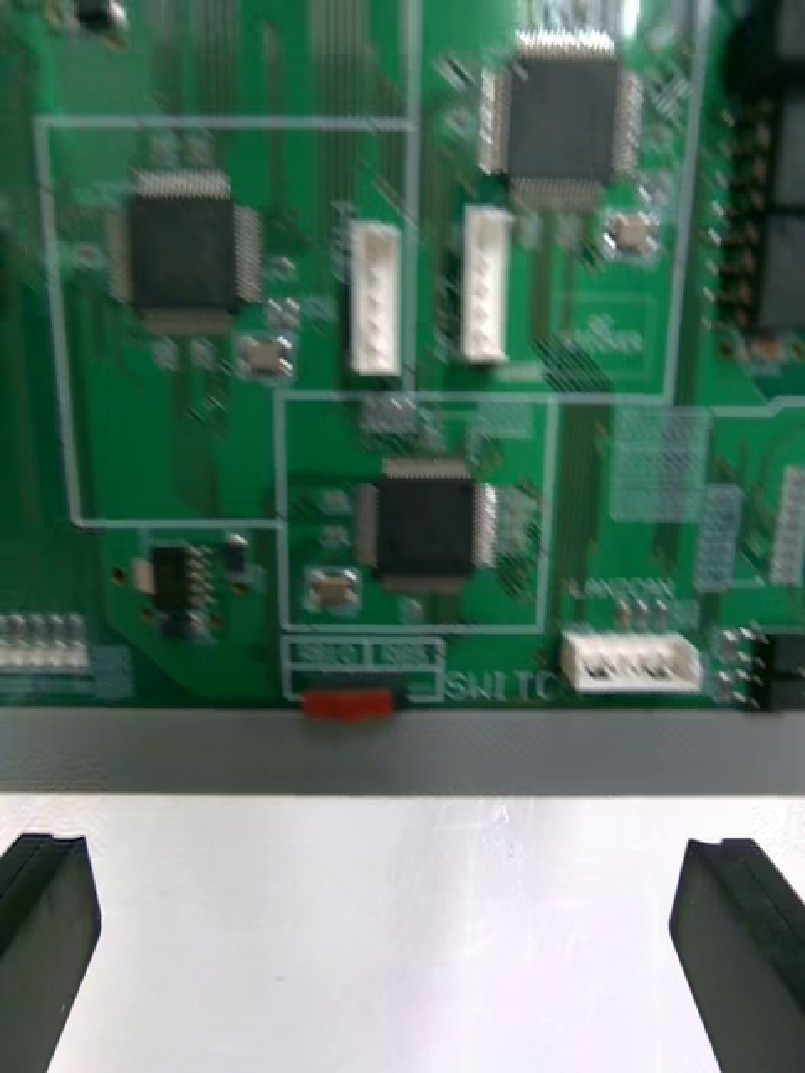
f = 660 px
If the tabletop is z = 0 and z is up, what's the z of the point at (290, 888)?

It's 0.0 cm up.

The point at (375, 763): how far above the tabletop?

It's 13.5 cm up.

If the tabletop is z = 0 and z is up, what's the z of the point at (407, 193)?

It's 13.6 cm up.

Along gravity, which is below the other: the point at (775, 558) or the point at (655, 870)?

The point at (655, 870) is lower.

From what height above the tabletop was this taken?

It's 20.1 cm up.

